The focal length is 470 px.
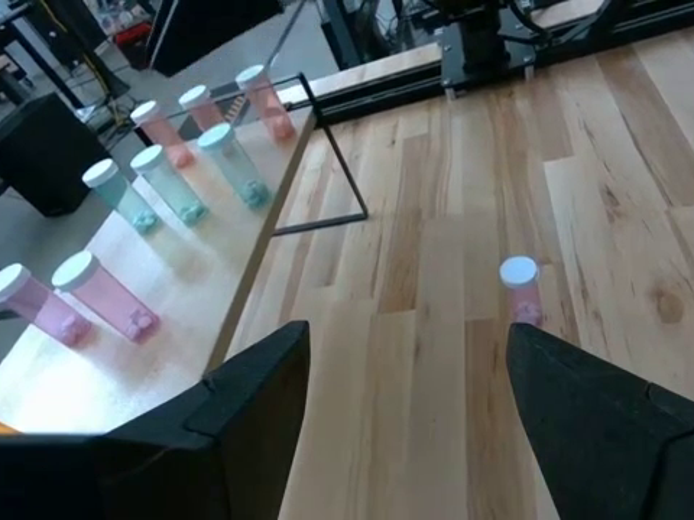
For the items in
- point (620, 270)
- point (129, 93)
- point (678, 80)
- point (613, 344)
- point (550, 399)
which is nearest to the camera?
point (550, 399)

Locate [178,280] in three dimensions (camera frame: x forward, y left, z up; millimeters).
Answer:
(345, 121, -15)

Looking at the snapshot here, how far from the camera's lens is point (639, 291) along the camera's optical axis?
354 mm

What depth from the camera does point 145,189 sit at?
0.451 m

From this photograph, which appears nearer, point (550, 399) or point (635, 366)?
point (550, 399)

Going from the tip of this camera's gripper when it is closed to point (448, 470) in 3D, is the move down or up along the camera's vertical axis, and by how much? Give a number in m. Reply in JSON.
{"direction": "down", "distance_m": 0.129}

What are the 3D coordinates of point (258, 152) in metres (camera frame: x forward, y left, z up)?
(0.427, 0.079, 0.097)

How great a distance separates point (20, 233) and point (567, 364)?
3803mm

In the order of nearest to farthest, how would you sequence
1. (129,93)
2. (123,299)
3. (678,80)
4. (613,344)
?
(123,299) < (613,344) < (678,80) < (129,93)

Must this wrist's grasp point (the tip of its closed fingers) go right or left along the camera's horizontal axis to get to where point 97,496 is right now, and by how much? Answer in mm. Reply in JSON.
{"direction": "left", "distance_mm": 36}

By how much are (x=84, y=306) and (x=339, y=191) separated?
335 mm

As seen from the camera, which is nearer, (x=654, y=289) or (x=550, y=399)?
(x=550, y=399)

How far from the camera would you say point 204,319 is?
0.306m

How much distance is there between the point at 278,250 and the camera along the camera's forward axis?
0.575 meters

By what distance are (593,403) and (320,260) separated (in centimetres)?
46.6

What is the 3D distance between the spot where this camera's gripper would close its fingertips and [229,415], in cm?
5.5

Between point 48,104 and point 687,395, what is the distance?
3710 millimetres

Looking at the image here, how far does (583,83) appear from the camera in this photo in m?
0.564

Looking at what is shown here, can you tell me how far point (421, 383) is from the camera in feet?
1.242

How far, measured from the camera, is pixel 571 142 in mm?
499

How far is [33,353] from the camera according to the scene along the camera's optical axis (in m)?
0.357

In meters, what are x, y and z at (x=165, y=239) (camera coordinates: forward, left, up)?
(0.390, 0.147, 0.017)

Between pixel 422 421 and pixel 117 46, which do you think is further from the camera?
pixel 117 46

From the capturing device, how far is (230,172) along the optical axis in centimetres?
36.5

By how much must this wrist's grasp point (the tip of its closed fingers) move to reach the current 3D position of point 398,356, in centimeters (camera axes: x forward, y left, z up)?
(29.7, -2.8, -6.4)

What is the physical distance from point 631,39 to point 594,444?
0.683 metres

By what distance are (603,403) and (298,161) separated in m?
0.362
